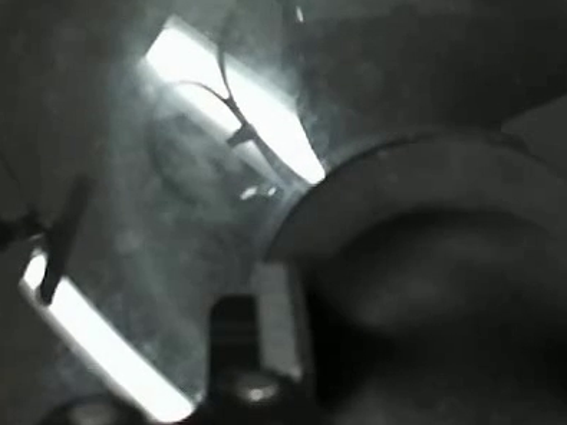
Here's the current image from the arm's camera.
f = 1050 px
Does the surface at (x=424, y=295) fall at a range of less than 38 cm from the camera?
yes

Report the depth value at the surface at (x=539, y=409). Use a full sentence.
Measured from the camera, the surface at (x=539, y=409) is 15.2 cm away.

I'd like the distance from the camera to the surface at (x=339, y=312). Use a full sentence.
From the viewpoint of this photo, the surface at (x=339, y=312) is 15.4 cm away.

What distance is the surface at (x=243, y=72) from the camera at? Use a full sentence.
The estimated depth of the surface at (x=243, y=72) from the camera is 19.9 cm.

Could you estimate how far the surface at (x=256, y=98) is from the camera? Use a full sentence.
Looking through the camera, the surface at (x=256, y=98) is about 19.8 cm away.

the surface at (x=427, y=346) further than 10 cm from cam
yes

